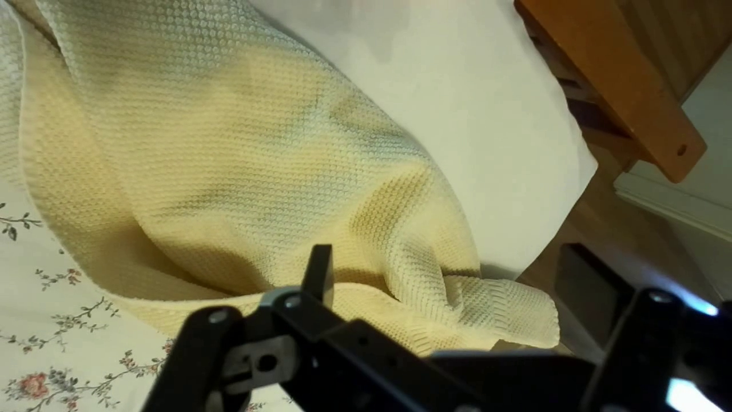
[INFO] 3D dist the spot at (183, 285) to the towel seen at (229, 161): 0.095 m
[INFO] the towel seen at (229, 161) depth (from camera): 0.278 m
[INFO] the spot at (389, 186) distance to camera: 0.308 m
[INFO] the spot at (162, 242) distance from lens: 0.296 m
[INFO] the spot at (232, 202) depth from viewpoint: 0.286 m
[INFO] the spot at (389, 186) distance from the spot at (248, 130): 0.106 m
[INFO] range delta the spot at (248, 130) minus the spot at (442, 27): -0.046 m
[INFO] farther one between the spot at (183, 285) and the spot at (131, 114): the spot at (183, 285)
